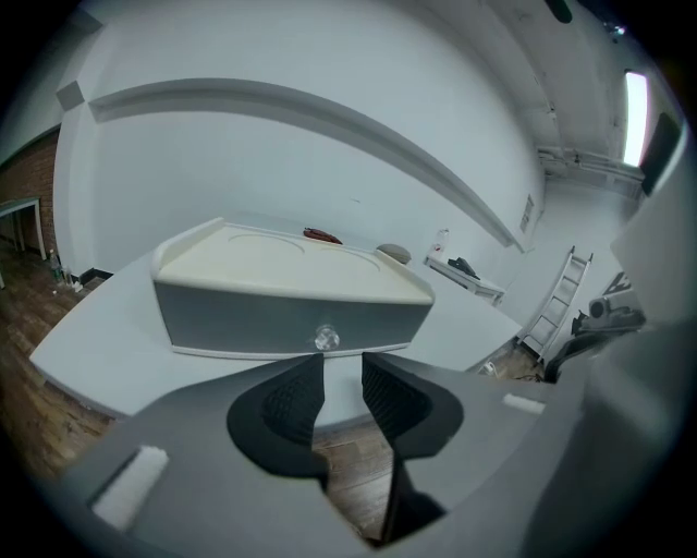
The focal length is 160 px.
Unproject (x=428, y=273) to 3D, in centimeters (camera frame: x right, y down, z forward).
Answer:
(35.8, -2.6, 69.6)

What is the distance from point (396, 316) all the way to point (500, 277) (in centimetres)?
344.4

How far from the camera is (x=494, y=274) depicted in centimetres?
219.3

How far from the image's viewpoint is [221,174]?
28.49 inches

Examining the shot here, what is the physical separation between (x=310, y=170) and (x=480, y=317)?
1107 millimetres

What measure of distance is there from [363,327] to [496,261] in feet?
9.769

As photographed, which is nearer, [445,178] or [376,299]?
[376,299]

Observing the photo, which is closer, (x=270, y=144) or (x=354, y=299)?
(x=354, y=299)

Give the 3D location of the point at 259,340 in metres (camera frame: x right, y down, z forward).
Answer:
(-0.067, 0.047, 0.111)

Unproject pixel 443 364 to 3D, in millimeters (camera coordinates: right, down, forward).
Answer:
(118, 107, 175)

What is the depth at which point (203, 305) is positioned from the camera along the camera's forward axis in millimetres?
101

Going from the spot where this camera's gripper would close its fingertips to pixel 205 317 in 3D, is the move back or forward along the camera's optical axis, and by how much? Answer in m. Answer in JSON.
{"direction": "back", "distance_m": 0.019}

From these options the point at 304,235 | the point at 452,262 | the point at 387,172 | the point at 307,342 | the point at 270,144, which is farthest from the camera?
the point at 452,262

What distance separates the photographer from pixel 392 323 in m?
0.153

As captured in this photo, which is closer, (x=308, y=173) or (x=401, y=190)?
(x=308, y=173)

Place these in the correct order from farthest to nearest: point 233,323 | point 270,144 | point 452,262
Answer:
point 452,262
point 270,144
point 233,323

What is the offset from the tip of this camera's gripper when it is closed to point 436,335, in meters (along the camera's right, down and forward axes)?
(0.130, 0.036, 0.124)

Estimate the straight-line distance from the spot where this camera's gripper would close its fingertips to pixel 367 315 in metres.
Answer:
0.039

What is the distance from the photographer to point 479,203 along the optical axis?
1.329 metres

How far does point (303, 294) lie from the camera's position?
0.120m

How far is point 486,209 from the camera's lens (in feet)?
4.611

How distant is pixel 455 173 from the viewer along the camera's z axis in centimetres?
103.6

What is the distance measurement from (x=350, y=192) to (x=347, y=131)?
1.330 ft

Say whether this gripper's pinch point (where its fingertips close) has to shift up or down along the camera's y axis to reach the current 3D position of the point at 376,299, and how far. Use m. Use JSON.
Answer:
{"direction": "up", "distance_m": 0.036}

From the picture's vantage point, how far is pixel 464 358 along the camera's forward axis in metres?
0.195

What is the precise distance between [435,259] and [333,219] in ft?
3.329

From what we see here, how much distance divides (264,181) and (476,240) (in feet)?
7.271
